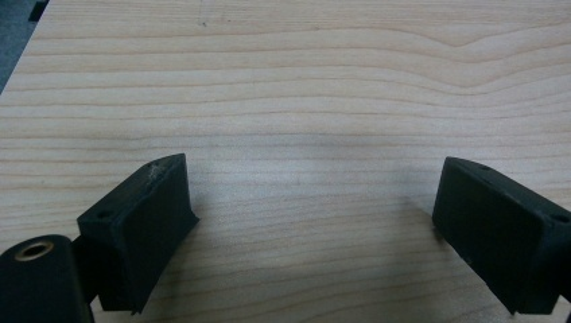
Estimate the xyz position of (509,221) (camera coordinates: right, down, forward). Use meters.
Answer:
(0.051, 0.014, 0.066)

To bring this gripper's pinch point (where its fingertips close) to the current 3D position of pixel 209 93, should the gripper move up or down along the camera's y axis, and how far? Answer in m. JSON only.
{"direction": "up", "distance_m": 0.036}

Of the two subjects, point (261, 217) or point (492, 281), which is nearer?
point (492, 281)

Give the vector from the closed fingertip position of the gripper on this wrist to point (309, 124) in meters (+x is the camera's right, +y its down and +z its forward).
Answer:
(0.000, -0.022, 0.005)

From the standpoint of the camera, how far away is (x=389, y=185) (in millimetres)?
107

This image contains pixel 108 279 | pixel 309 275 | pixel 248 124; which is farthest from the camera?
pixel 248 124

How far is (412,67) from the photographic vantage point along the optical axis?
0.432 feet

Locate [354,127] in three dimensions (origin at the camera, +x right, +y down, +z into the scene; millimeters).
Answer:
(28, -14, 118)

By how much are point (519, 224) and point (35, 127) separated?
163mm

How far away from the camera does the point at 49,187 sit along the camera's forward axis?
106 millimetres

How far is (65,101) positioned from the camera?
12.2 cm

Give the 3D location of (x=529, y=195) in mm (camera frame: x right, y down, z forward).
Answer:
(56, 8, 67)

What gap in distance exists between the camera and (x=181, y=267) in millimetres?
95

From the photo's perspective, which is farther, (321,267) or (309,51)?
(309,51)

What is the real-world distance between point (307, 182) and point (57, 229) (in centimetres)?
8.8

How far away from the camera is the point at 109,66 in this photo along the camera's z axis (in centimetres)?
13.0

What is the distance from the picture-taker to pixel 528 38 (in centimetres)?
14.0

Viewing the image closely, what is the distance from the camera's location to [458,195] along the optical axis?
80 millimetres

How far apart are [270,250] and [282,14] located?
11.4 centimetres

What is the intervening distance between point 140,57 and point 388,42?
0.379 feet

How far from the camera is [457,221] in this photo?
81 mm

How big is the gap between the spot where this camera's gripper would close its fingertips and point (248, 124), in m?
0.034

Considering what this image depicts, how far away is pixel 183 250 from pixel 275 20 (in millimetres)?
113

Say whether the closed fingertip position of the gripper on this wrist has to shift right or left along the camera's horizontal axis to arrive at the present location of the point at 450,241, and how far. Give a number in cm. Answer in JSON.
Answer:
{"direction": "right", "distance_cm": 4.0}

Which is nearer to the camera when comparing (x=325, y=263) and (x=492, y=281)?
(x=492, y=281)

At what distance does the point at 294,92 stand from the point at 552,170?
104 mm

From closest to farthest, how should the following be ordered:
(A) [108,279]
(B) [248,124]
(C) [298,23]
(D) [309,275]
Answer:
(A) [108,279], (D) [309,275], (B) [248,124], (C) [298,23]
